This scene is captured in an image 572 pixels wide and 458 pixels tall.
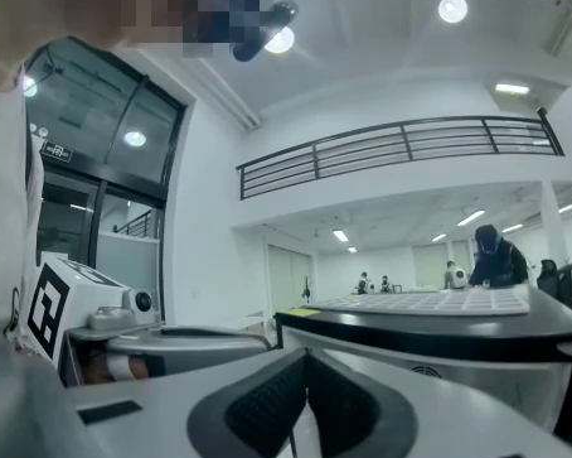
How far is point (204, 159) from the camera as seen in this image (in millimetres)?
3177

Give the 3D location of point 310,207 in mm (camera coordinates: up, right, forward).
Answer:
(334, 373, 2909)

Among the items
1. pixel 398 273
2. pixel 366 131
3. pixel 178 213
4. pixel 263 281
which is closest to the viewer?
pixel 178 213

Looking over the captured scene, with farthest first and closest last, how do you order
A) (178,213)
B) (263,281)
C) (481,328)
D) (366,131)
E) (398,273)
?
1. (398,273)
2. (263,281)
3. (366,131)
4. (178,213)
5. (481,328)

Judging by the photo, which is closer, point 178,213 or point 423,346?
point 423,346

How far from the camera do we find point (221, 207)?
132.61 inches

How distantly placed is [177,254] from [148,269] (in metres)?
0.454

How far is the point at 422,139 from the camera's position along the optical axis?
8.253 feet

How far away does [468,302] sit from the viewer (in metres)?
0.172

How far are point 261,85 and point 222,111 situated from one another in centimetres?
95.8

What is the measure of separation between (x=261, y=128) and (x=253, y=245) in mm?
2625

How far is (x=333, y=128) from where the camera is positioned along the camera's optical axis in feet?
10.790

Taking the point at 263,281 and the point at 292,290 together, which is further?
the point at 292,290

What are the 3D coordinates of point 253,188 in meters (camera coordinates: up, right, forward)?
(0.784, -0.625, 3.704)

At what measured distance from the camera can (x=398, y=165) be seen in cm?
244.8

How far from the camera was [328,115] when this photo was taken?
3.422m

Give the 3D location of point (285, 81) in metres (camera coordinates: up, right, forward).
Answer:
(2.913, -0.087, 3.347)

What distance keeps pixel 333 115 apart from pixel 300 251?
412.8 centimetres

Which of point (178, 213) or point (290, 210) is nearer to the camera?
point (178, 213)

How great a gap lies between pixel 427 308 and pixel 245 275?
11.991 ft

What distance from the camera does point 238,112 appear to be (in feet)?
12.686

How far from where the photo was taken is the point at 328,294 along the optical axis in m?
6.541

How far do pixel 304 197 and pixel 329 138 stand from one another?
4.079 ft
